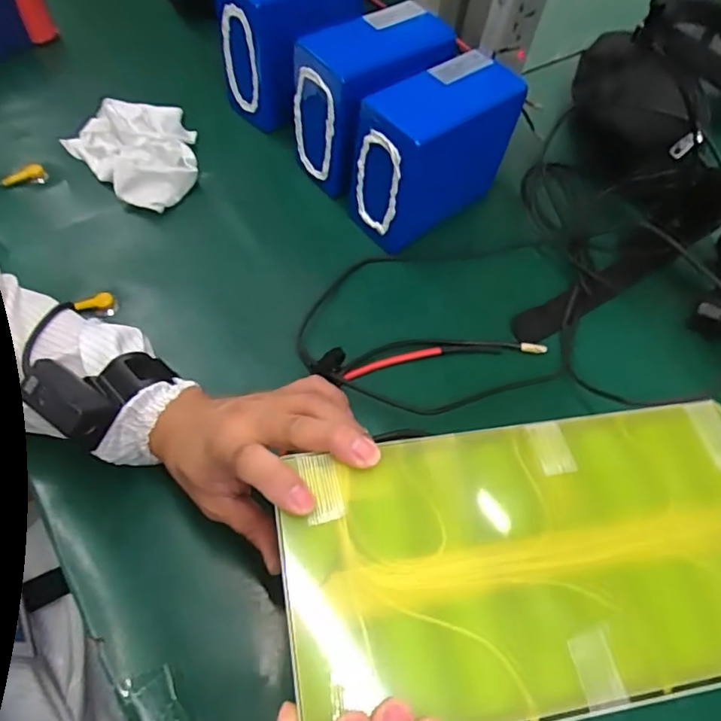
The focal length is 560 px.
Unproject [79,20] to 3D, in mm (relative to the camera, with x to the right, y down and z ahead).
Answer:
(-529, -640, 1052)

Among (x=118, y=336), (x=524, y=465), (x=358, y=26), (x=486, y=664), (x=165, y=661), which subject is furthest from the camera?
(x=358, y=26)

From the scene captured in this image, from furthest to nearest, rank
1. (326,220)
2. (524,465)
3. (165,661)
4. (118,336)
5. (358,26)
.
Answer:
1. (326,220)
2. (358,26)
3. (118,336)
4. (165,661)
5. (524,465)

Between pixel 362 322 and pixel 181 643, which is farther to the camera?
pixel 362 322

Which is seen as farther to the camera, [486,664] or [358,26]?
[358,26]

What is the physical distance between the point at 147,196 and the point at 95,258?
79 millimetres

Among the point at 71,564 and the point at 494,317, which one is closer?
the point at 71,564

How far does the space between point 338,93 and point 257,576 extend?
42.4cm

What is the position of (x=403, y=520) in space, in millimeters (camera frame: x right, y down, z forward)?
(22, 84, 292)

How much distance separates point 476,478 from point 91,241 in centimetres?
44.2

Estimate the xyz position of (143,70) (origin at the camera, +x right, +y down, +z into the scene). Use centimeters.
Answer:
(-38.3, -51.2, 98.5)

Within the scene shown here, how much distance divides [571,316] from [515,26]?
1.029ft

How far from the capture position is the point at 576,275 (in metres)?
0.563

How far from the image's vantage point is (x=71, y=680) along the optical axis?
0.464 metres

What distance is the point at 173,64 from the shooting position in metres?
0.888

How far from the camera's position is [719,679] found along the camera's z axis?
0.879 feet

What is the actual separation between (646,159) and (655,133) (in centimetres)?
2.8

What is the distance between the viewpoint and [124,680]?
0.361 metres

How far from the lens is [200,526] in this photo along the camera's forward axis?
16.51 inches

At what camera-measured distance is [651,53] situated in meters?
0.638

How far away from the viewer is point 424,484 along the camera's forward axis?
11.96 inches

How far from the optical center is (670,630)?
0.913 ft

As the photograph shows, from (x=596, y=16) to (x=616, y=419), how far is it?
4.299 feet
